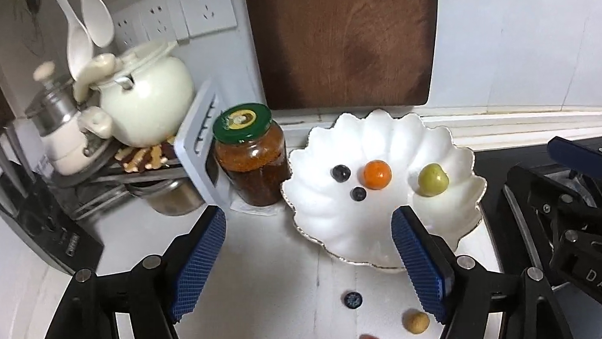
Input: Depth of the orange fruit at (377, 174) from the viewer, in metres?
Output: 0.381 metres
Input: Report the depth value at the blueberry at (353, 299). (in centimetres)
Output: 26.7 centimetres
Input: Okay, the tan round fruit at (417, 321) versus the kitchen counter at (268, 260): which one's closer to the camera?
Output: The tan round fruit
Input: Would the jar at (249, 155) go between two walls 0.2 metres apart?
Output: Yes
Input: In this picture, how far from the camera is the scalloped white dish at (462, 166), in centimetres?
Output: 35.1 centimetres
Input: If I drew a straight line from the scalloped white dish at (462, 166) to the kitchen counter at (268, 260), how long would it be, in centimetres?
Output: 31.6 centimetres
